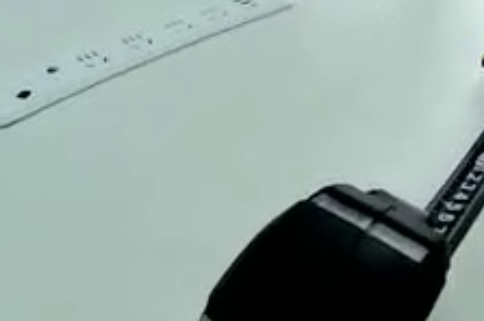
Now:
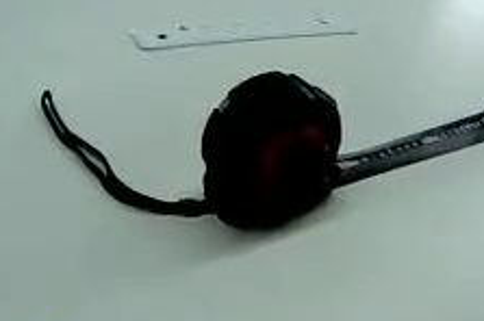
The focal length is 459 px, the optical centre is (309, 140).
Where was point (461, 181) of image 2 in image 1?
out of view
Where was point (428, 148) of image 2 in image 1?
out of view
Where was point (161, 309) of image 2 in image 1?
out of view
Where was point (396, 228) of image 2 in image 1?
out of view
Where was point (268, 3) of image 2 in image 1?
out of view
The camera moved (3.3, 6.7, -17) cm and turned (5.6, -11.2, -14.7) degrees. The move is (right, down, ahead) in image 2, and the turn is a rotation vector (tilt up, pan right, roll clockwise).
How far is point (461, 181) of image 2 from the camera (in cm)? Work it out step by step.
Match in image 1: out of view, so can't triangulate
Estimated depth ≈ 36.7 cm
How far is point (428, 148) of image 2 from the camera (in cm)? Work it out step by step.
Match in image 1: out of view, so can't triangulate
Estimated depth ≈ 38.2 cm
